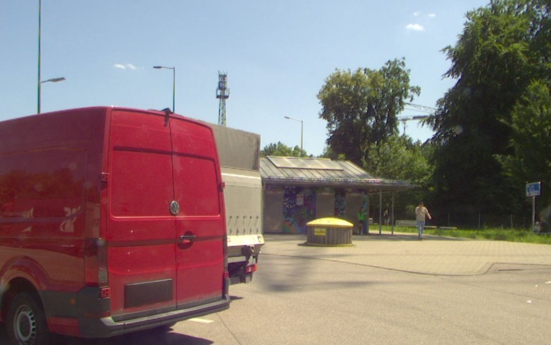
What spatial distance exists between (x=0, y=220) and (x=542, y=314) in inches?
292

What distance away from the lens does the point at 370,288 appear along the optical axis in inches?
414

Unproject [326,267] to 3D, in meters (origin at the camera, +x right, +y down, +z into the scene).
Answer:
(1.41, 2.55, 14.54)

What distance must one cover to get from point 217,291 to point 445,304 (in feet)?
14.8

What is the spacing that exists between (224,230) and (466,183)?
53.2 m

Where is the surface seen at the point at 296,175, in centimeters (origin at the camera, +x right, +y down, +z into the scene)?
(112, 21, 2884)

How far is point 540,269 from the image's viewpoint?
1403 cm

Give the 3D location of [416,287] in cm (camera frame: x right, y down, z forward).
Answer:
(287, 226, 1063)

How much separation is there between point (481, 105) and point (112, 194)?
5233 centimetres

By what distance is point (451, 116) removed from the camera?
4980cm

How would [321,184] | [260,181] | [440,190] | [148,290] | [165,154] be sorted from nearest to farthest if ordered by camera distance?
[148,290], [165,154], [260,181], [321,184], [440,190]

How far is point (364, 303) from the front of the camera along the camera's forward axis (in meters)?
8.78

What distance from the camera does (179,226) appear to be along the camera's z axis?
18.1 ft

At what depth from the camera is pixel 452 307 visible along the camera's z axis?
27.3 ft

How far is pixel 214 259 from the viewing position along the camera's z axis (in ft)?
19.5

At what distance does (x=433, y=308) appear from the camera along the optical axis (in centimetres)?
835

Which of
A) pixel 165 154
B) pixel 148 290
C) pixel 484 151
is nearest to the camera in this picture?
pixel 148 290

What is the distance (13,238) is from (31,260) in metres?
0.40

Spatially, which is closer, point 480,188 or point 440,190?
point 480,188

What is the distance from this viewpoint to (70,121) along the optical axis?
5254 mm

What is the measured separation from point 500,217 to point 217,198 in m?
49.3

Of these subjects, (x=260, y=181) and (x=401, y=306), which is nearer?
(x=401, y=306)

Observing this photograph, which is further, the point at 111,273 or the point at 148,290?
the point at 148,290
